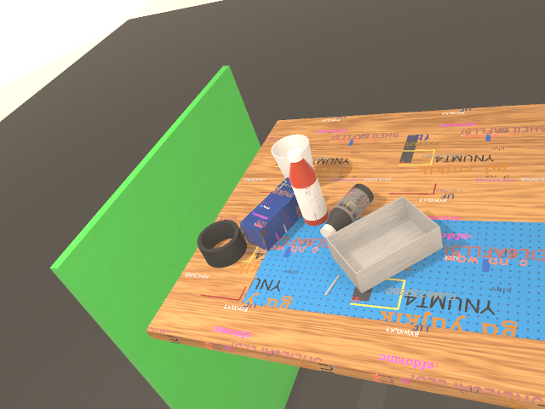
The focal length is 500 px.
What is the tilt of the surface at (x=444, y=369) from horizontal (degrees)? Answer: 0
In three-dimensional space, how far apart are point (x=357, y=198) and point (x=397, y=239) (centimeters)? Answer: 11.6
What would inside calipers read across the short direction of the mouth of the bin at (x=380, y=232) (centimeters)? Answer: 10.8
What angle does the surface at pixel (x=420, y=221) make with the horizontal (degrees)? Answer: 89
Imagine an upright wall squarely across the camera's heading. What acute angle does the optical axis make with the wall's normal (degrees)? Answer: 37
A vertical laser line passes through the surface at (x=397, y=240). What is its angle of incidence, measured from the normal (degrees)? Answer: 0
